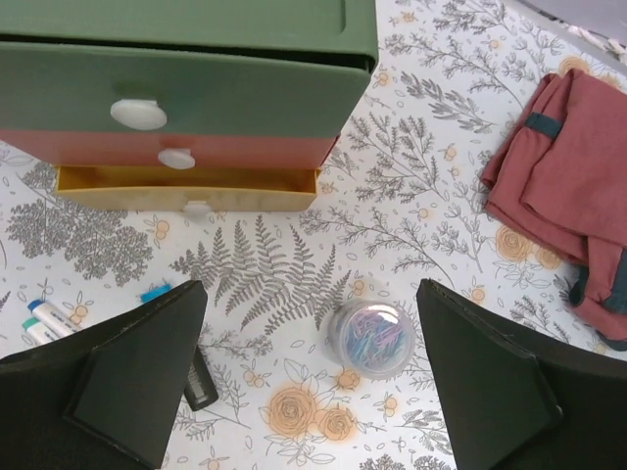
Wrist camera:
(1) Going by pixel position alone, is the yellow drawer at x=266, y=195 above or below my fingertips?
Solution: Above
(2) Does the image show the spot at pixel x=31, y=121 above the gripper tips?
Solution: Yes
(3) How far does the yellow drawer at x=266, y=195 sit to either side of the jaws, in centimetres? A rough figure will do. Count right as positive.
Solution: -3
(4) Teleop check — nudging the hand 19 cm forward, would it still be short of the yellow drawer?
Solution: No
